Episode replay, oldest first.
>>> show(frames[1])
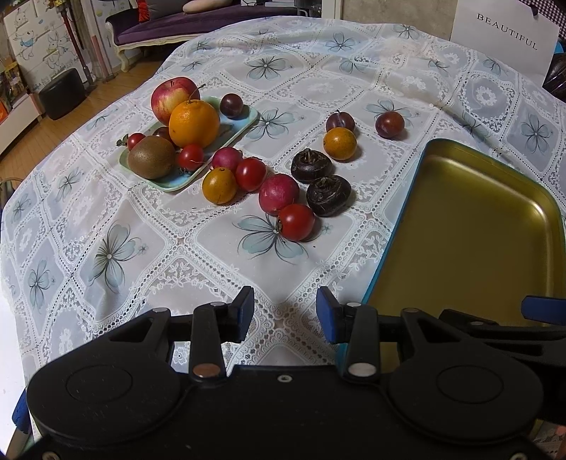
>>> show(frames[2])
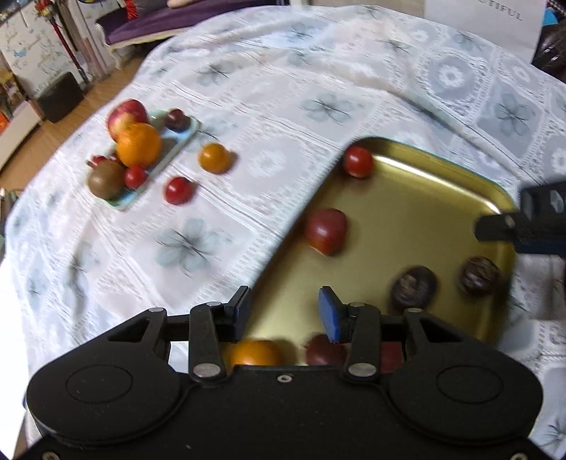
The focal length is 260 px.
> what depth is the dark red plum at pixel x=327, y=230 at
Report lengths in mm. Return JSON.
{"answer_mm": 228}
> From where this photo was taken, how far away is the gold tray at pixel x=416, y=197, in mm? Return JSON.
{"answer_mm": 262}
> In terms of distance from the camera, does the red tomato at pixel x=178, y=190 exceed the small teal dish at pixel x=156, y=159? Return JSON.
{"answer": false}
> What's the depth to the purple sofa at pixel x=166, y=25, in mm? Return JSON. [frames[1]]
{"answer_mm": 1156}
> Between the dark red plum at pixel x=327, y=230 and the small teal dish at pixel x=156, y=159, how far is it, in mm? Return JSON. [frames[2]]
{"answer_mm": 284}
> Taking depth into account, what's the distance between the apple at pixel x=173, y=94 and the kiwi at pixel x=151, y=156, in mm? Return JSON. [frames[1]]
{"answer_mm": 106}
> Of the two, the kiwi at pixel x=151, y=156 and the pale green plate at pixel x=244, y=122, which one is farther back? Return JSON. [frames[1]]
{"answer": "pale green plate"}
